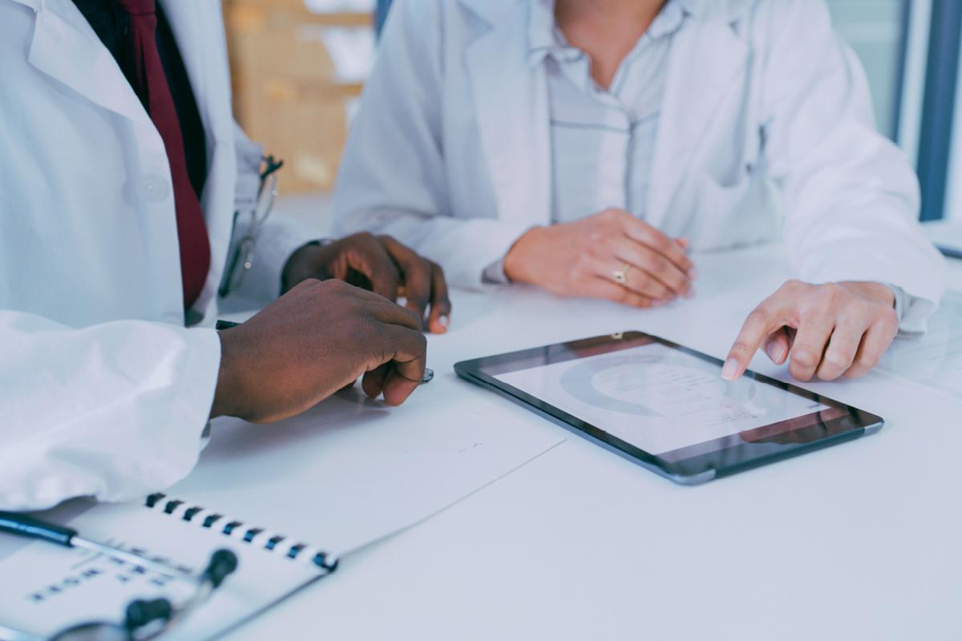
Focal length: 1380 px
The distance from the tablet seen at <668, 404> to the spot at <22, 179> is 41.0cm.
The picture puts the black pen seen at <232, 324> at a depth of 73.1cm.
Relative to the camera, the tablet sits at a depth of 73.0cm.
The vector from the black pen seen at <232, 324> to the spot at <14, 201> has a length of 19.7cm.
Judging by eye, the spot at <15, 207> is 83.5cm from the camera.
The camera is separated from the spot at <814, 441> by 68.5cm.
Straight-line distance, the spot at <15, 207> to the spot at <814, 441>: 48.9cm.
